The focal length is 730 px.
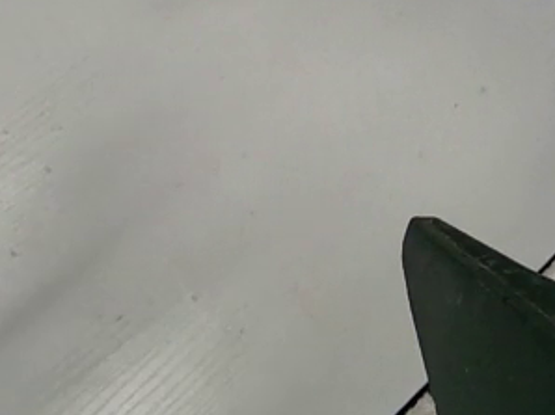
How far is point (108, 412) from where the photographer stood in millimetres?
318

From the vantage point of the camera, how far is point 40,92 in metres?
0.32

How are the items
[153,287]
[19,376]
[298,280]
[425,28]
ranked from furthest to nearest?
1. [425,28]
2. [298,280]
3. [153,287]
4. [19,376]

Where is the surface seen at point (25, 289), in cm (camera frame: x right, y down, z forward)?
(-10.9, 3.5, 30.9)

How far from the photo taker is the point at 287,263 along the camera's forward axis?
13.82 inches

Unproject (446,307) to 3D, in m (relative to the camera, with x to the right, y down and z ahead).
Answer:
(0.029, 0.017, 0.129)

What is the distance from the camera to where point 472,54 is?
396 mm

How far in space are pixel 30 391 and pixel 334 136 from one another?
0.18m

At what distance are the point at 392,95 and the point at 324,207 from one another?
0.07 m

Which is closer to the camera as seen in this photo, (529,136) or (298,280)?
(298,280)

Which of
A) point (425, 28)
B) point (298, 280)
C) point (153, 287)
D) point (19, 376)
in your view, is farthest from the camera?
point (425, 28)

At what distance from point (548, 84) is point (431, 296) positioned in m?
0.31

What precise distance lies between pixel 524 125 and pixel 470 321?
31.1 centimetres

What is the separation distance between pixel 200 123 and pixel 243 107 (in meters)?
0.02

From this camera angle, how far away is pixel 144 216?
1.080ft

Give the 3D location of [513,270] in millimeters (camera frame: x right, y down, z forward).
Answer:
(35, 9, 114)

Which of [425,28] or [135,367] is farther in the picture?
[425,28]

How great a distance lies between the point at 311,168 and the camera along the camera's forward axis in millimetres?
359

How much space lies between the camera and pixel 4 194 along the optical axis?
308 mm

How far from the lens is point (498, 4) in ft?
1.33

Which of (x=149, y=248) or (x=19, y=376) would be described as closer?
(x=19, y=376)

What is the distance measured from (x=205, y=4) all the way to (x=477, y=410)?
27.3 centimetres

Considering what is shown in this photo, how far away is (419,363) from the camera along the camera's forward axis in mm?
371
